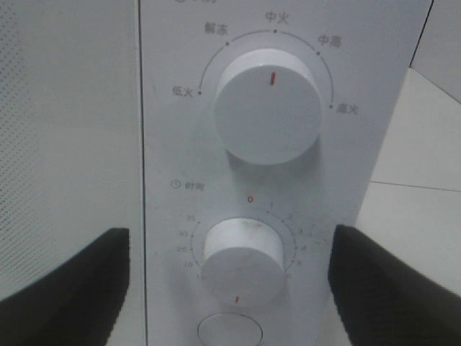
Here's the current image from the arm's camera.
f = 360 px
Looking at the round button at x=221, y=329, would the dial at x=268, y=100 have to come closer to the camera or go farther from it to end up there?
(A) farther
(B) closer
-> (A) farther
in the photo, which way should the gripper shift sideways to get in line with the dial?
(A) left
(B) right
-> (B) right
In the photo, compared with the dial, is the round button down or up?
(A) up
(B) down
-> (B) down
